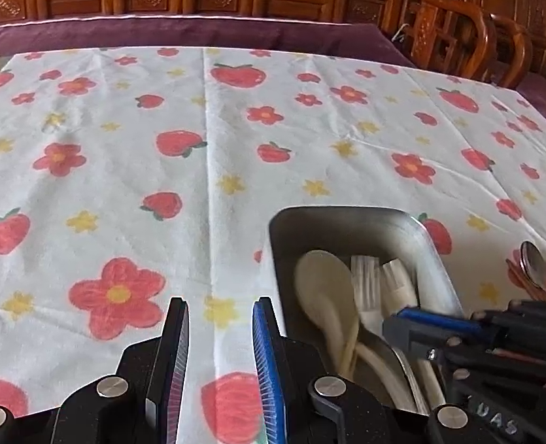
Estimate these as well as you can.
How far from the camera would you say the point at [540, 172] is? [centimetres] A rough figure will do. 50 centimetres
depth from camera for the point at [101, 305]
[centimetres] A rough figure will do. 26 centimetres
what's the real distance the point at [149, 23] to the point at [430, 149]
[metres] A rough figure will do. 0.88 metres
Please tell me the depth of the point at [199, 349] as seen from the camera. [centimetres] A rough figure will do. 25 centimetres
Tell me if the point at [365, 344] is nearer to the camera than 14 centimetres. no
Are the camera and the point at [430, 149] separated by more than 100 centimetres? no
